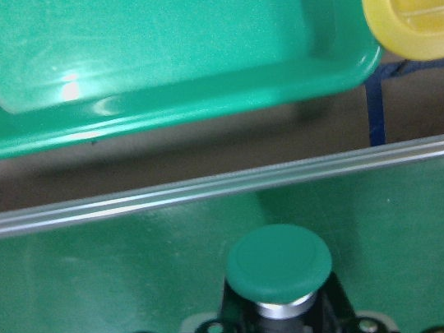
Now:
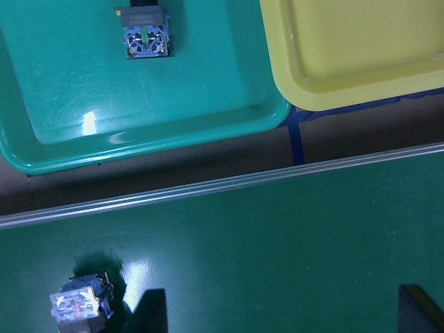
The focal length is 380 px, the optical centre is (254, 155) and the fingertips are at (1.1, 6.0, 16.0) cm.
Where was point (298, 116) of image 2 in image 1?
[381, 71]
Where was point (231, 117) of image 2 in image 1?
[290, 70]
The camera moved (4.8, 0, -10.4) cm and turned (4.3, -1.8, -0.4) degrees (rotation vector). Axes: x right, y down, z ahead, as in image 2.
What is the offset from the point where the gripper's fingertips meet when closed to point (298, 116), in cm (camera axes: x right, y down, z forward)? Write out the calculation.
In image 1: (381, 71)
Lens distortion: small
Corrected for the turn = (381, 71) rotated by (-4.3, 1.8, 0.4) degrees = (393, 101)
Shift in x = 393 - 298 = 95 px
Pixels from centre = 393 - 254 = 139 px
Depth = (focal length * move right - pixels from centre * move ahead) / shift = (380 * 4.8 - 139 * (-10.4)) / 95 = (1824 - (-1445.6)) / 95 = 3269.6 / 95 = 34.4 cm
Right of the camera = (x - centre x) * depth / focal length = (298 - 254) * 34.4 / 380 = 4.0 cm
Down from the camera = (y - centre y) * depth / focal length = (116 - 155) * 34.4 / 380 = -3.5 cm
Offset = (right, down, depth) - fingertips = (4.0, -3.5, 34.4) - (1.1, 6.0, 16.0) = (2.9, -9.5, 18.4) cm
Between the fingers? no
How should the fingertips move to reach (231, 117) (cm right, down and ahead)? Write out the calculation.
In image 1: (290, 70)
Lens distortion: small
Corrected for the turn = (290, 70) rotated by (-4.3, 1.8, 0.4) degrees = (302, 100)
Shift in x = 302 - 231 = 71 px
Pixels from centre = 302 - 254 = 48 px
Depth = (focal length * move right - pixels from centre * move ahead) / shift = (380 * 4.8 - 48 * (-10.4)) / 71 = (1824 - (-499.2)) / 71 = 2323.2 / 71 = 32.7 cm
Right of the camera = (x - centre x) * depth / focal length = (231 - 254) * 32.7 / 380 = -2.0 cm
Down from the camera = (y - centre y) * depth / focal length = (117 - 155) * 32.7 / 380 = -3.3 cm
Offset = (right, down, depth) - fingertips = (-2.0, -3.3, 32.7) - (1.1, 6.0, 16.0) = (-3.1, -9.3, 16.7) cm
Between the fingers? no
